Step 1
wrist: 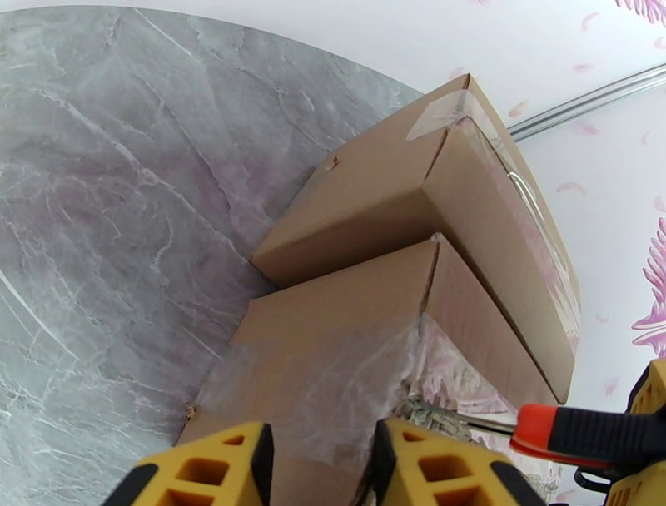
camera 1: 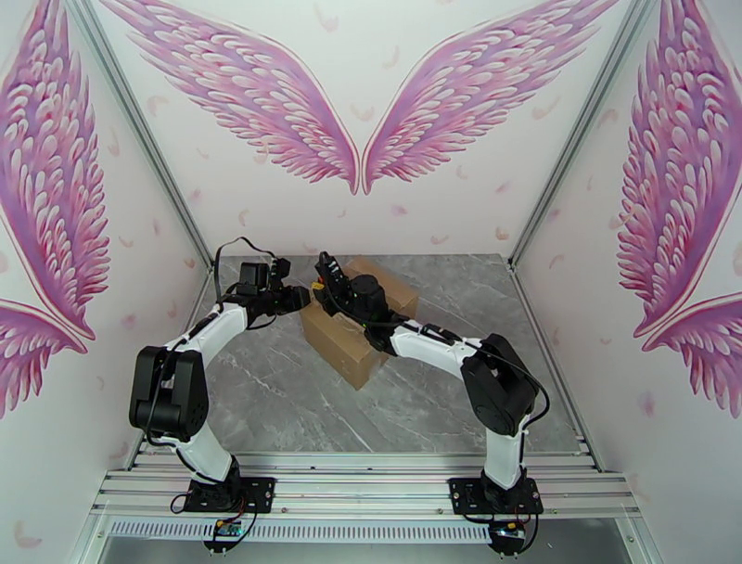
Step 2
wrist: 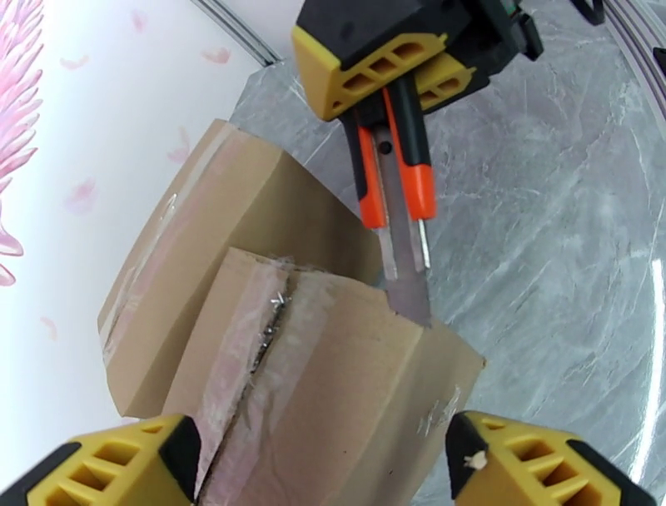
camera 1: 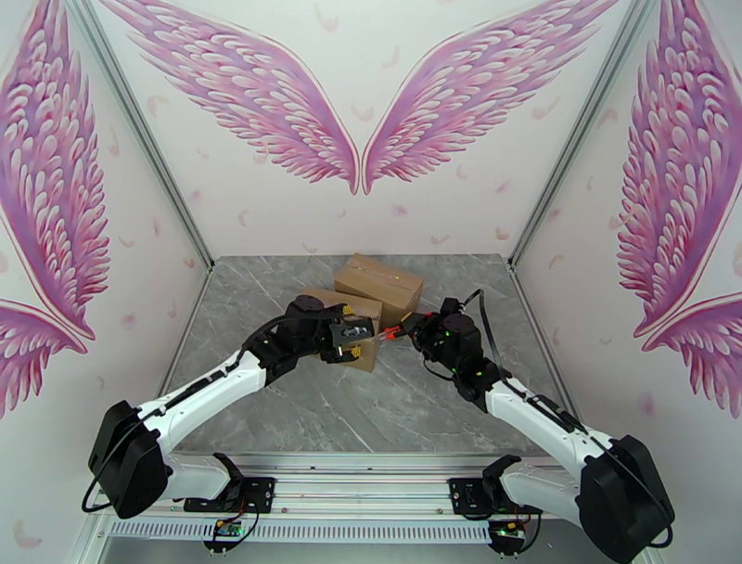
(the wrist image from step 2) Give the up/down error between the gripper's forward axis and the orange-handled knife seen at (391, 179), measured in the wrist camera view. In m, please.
Up by 0.052m.
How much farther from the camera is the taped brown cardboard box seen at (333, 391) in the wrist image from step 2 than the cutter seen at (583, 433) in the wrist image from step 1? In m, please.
0.075m.
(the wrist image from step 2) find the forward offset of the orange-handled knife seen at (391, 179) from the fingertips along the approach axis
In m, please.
0.072m.
